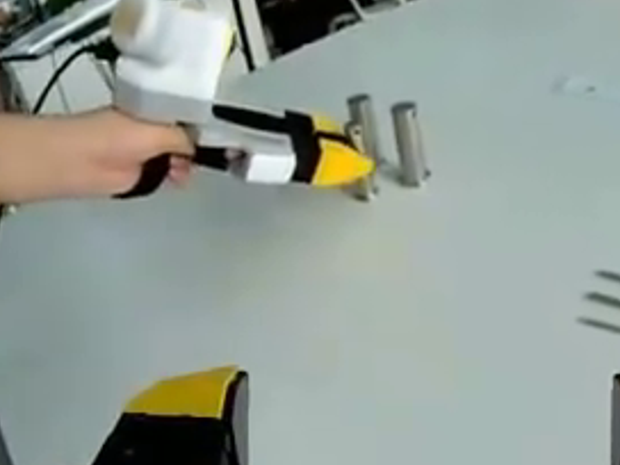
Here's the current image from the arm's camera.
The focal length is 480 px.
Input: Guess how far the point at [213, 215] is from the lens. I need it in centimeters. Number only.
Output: 40.3
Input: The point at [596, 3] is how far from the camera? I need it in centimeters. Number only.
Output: 67.2
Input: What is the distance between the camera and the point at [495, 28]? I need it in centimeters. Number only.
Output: 64.2
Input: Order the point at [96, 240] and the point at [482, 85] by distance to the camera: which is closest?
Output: point at [96, 240]
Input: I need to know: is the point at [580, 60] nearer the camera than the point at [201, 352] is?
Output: no
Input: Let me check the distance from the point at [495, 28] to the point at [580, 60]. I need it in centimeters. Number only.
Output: 19.2
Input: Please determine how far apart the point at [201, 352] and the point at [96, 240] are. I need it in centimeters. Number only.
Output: 19.7
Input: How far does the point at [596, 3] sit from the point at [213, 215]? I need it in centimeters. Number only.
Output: 74.4
